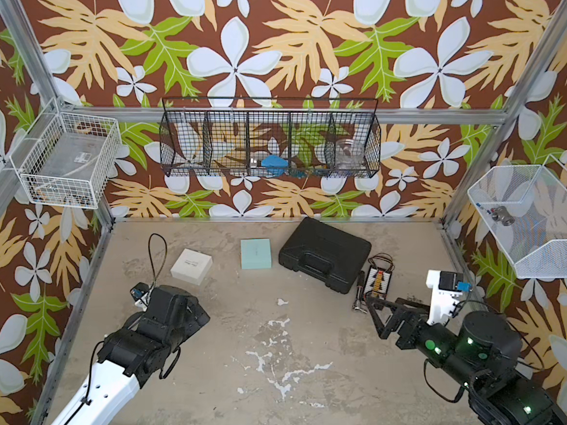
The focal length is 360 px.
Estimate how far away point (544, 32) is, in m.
0.81
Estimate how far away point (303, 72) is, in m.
0.88
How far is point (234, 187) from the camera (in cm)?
117.2
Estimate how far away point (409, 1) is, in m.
0.76
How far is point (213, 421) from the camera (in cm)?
82.5
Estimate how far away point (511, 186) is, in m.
0.96
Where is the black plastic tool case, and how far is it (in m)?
(336, 257), 1.064 m
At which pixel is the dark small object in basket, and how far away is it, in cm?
(500, 213), 87.5 cm
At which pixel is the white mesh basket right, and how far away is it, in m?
(550, 226), 0.821 m
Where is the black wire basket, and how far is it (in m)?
(249, 136), 0.990 m
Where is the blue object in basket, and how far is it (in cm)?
(274, 165), 95.6 cm
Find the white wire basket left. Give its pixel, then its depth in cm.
(68, 160), 86.7 cm
